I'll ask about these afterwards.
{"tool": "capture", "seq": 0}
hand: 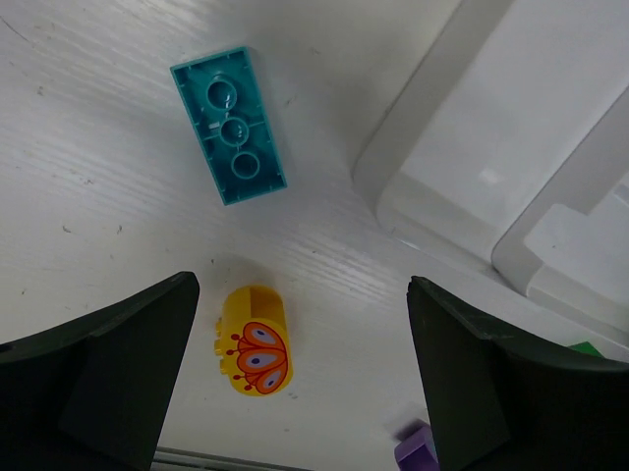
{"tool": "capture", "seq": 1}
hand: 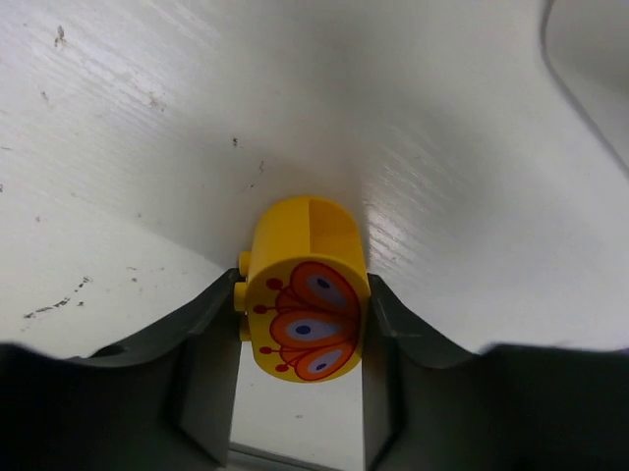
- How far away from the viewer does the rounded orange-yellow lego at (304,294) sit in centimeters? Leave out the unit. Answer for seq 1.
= 11.3
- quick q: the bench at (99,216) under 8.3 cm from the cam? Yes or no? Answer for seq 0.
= No
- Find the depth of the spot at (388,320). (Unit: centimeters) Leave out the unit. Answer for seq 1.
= 9.6
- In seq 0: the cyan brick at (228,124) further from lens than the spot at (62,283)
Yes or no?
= No
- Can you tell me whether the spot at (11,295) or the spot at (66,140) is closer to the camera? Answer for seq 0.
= spot at (66,140)
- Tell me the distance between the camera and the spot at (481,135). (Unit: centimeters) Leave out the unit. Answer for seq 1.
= 12.2
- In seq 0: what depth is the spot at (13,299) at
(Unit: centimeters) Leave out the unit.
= 21.3
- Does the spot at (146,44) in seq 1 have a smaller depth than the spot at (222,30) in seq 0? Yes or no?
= Yes
